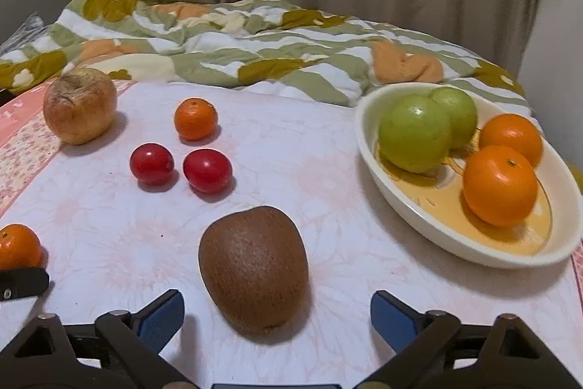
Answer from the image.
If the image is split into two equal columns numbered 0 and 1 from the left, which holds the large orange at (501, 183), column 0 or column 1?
column 1
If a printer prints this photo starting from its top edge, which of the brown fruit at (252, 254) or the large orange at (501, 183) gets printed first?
the large orange
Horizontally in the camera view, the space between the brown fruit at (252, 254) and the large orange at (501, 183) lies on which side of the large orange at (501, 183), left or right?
left
